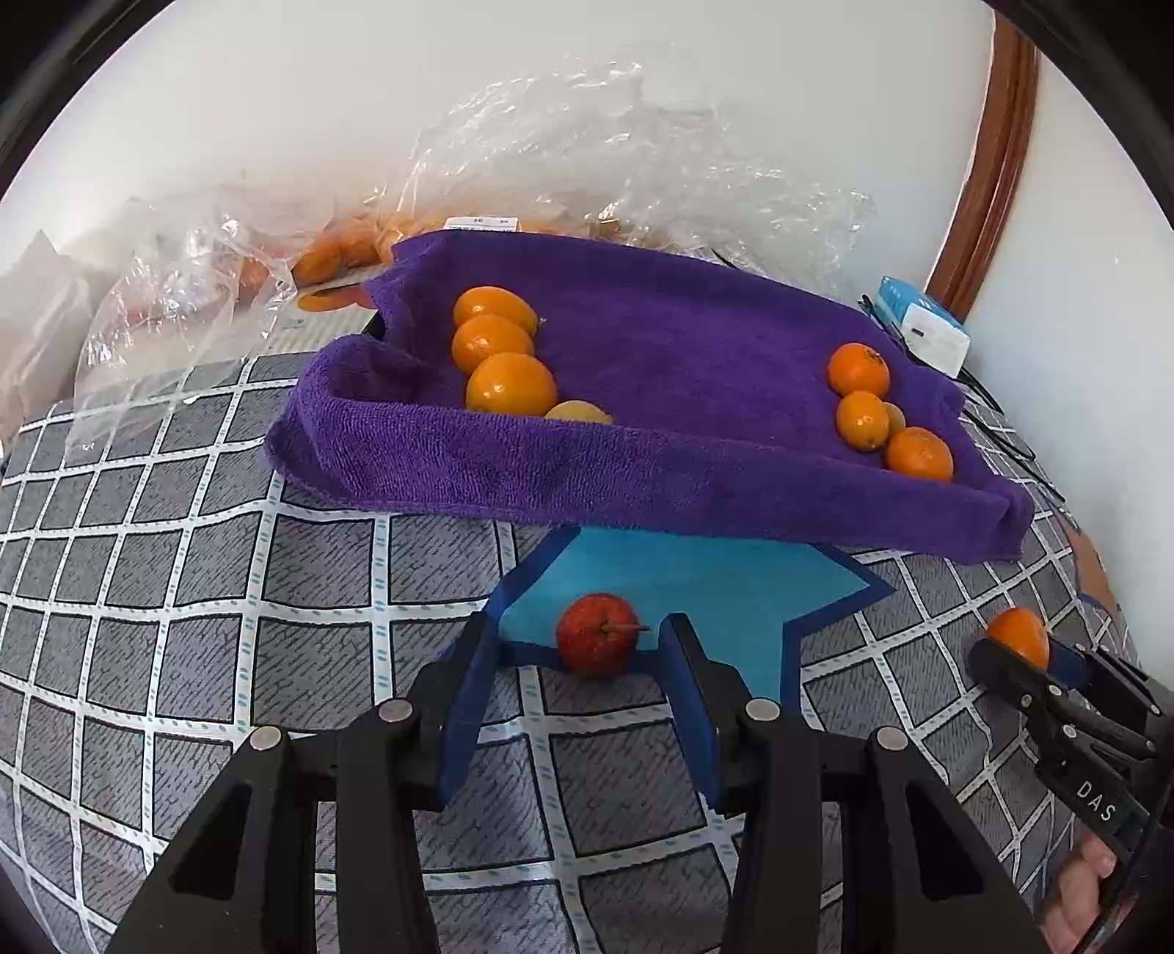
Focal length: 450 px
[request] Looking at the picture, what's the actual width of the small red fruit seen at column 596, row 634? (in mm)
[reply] 21 millimetres.
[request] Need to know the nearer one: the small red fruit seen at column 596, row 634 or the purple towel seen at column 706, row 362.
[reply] The small red fruit.
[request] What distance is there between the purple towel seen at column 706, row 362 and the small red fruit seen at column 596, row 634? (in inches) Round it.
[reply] 7 inches.
